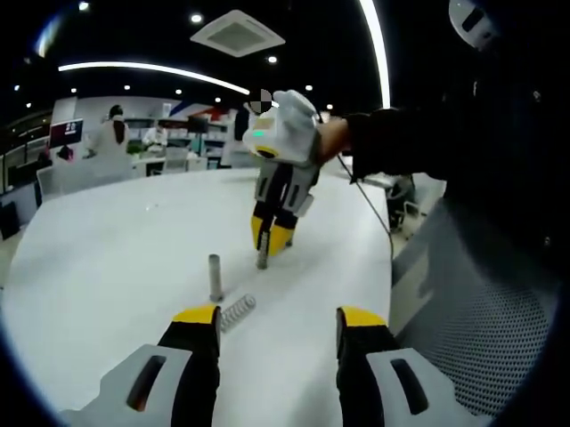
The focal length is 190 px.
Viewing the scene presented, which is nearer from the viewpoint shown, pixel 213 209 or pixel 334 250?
pixel 334 250

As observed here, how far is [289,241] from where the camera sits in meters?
0.366

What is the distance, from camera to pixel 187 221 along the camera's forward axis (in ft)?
1.317

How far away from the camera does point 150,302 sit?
0.166 metres

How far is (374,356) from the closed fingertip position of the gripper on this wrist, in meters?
0.068

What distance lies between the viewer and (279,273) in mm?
271

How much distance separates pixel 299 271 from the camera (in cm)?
28.2

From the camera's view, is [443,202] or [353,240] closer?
[443,202]

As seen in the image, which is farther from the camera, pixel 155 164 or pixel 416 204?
pixel 416 204

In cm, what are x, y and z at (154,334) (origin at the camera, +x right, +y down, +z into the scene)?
(-12.9, 11.4, 12.9)

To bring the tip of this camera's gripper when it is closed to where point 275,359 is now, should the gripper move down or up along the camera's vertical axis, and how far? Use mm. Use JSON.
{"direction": "down", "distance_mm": 70}

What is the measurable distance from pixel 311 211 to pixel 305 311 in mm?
433

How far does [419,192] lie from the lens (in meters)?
3.210

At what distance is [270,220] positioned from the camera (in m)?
0.263

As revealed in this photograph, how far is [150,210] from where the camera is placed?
427mm

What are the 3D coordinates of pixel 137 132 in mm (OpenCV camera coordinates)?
(-3104, -1850, 2773)

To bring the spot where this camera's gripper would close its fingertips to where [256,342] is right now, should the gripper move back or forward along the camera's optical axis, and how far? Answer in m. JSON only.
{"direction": "forward", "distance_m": 0.038}

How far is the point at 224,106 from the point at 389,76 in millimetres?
3984

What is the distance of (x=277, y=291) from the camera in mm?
234

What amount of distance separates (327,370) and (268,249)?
0.585 feet

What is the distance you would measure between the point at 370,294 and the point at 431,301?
0.316 feet

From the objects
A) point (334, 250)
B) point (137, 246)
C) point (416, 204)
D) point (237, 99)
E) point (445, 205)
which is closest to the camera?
point (445, 205)

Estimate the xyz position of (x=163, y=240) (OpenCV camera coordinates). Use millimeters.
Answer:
(-226, 38, 300)

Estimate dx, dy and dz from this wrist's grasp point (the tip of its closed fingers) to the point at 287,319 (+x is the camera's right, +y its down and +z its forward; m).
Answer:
(0.000, 0.053, 0.074)

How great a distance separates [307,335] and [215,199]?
1.737 feet

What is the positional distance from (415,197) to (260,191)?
409.8 centimetres

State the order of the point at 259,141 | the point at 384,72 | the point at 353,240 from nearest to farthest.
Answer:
the point at 259,141 < the point at 353,240 < the point at 384,72
